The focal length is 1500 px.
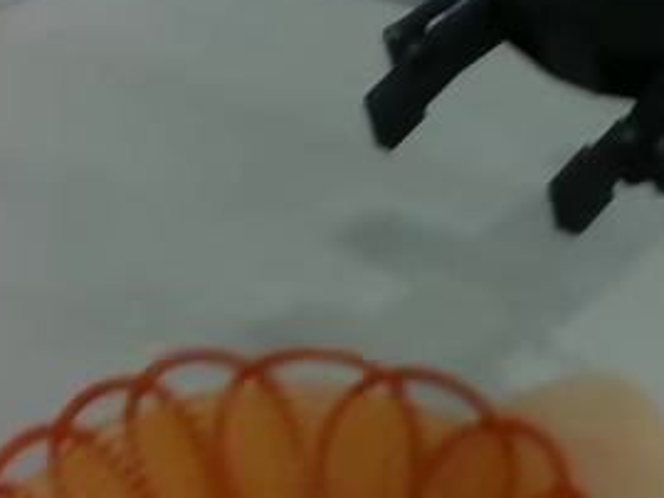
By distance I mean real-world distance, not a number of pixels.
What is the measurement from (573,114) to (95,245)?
1.076 feet

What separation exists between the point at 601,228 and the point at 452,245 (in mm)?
83

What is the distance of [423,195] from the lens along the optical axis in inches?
26.34

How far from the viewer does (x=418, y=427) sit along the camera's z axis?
0.40 m

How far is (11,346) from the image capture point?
1.617ft

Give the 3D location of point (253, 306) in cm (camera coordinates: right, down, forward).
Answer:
(-2.9, 2.1, 54.7)

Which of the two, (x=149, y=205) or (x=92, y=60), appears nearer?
(x=149, y=205)

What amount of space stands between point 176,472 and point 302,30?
1.677 feet

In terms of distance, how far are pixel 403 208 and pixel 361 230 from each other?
1.43 inches

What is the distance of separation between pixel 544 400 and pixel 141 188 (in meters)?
0.24

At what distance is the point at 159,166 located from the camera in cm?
64.6

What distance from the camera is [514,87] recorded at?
83.0 cm

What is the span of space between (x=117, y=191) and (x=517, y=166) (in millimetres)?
205

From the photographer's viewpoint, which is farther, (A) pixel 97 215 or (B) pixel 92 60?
(B) pixel 92 60

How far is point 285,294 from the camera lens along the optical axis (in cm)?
55.9

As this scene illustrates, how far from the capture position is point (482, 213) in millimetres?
663

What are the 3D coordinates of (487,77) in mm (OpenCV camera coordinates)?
(86, -95, 834)

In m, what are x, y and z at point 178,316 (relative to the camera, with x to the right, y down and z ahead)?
(-0.054, 0.024, 0.530)

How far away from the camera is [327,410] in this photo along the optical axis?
15.89 inches

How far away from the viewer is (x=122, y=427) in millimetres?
372

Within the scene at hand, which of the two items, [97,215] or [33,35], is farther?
[33,35]
